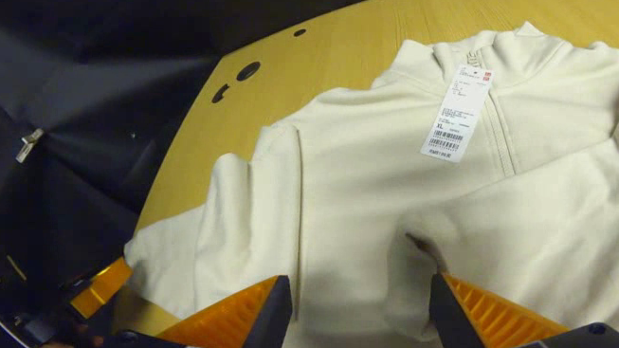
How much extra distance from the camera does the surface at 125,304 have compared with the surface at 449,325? Around 26.4 centimeters deeper.
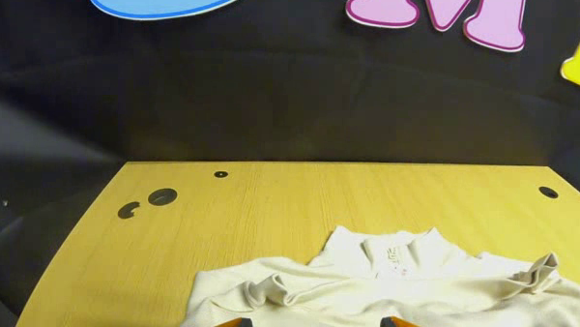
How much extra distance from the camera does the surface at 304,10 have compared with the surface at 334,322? Around 12.3 centimeters deeper.
